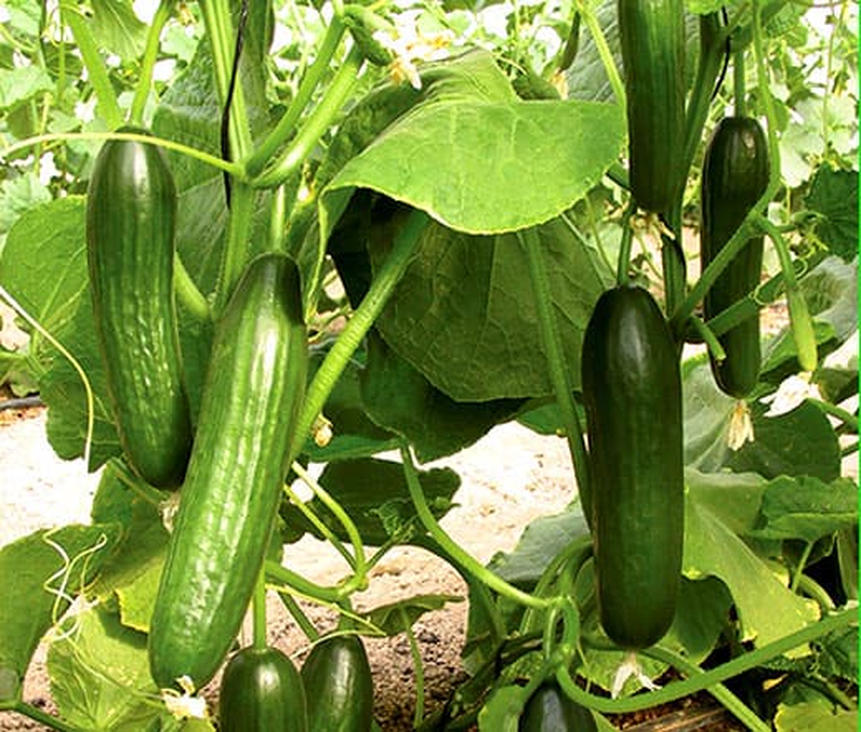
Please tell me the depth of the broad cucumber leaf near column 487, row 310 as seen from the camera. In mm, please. 1025
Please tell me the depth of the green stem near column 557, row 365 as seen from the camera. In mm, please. 951
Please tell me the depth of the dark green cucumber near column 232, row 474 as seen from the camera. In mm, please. 769
